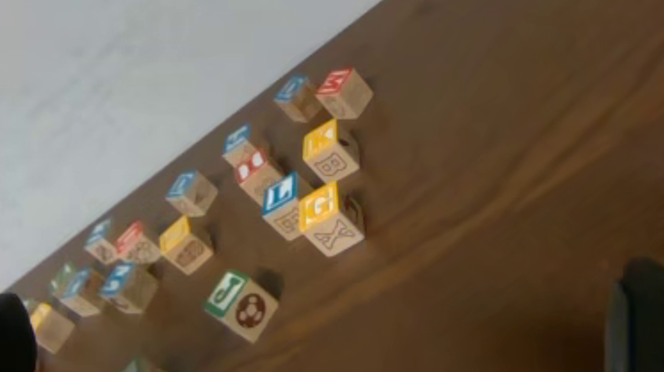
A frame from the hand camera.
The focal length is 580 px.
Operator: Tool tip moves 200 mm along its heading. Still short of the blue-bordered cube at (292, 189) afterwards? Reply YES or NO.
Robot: YES
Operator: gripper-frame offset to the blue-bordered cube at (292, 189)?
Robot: left: 10 mm, down: 138 mm and forward: 268 mm
